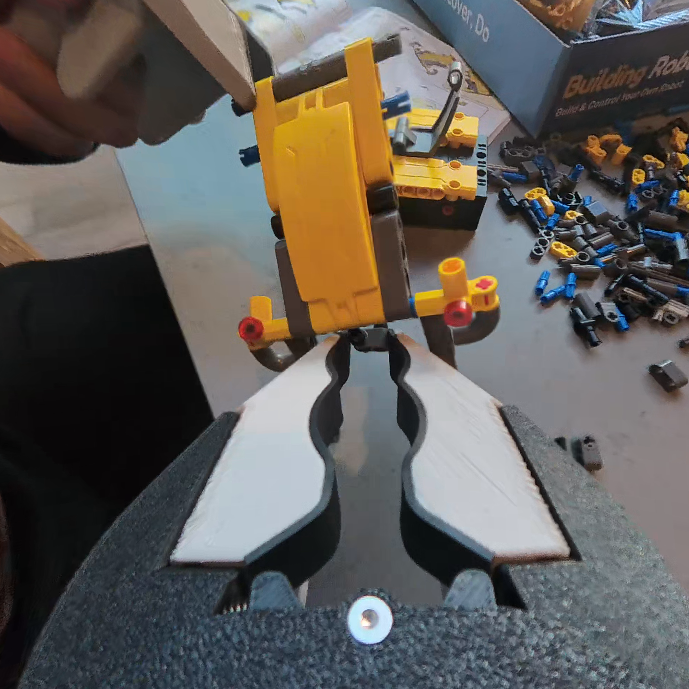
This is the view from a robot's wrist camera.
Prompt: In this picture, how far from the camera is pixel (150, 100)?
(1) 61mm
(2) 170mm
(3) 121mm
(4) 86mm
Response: (2)

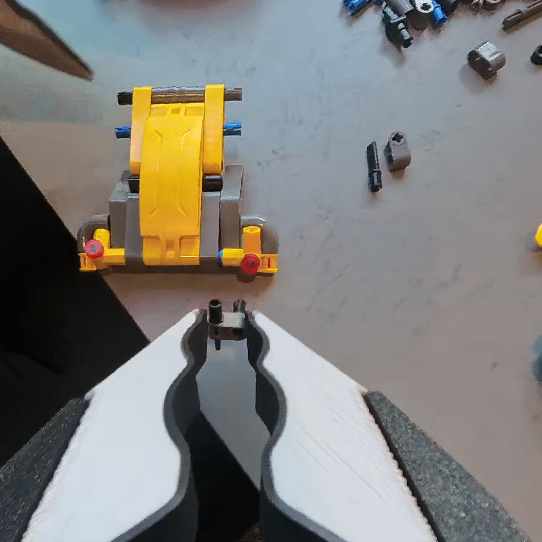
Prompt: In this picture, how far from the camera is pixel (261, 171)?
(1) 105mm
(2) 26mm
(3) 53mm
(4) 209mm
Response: (4)

